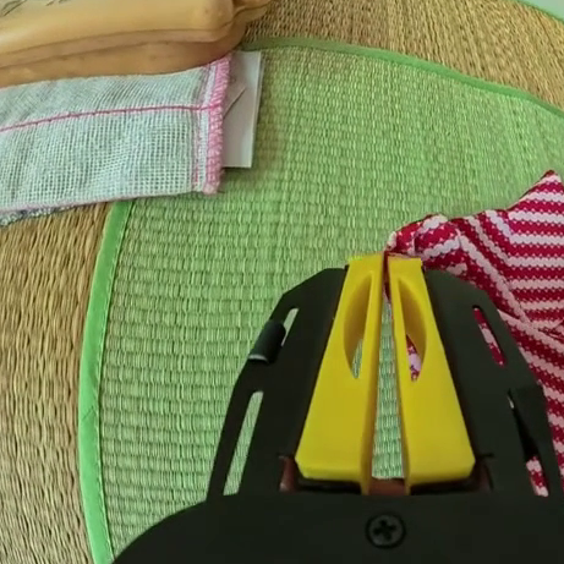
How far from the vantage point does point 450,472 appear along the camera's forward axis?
56mm

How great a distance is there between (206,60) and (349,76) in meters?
0.109

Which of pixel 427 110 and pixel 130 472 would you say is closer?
pixel 130 472

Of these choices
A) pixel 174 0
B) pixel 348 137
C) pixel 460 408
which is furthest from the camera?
pixel 348 137

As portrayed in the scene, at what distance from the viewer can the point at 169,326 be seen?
0.178 m

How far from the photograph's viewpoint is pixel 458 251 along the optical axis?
18.3cm

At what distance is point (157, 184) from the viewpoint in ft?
0.587

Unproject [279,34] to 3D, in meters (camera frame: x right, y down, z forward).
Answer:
(-0.015, -0.203, 0.248)

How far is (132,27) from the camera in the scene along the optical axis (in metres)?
0.157

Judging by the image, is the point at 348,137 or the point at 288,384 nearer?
the point at 288,384

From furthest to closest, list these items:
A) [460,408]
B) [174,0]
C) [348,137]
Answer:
1. [348,137]
2. [174,0]
3. [460,408]

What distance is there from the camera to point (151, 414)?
16.5cm

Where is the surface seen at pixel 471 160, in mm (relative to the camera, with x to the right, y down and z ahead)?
(142, -95, 226)

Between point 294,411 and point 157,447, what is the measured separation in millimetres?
121

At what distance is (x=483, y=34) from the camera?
0.281m

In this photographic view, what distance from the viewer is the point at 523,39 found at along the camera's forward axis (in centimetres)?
29.3

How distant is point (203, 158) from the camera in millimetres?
185

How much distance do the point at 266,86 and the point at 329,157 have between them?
0.075 m

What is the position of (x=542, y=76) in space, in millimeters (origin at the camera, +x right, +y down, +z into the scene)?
(287, -248, 276)

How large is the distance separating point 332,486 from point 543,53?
0.517m

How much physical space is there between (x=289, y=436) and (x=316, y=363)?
20mm

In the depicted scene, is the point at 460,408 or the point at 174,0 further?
the point at 174,0

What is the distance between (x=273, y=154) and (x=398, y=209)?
0.087 meters
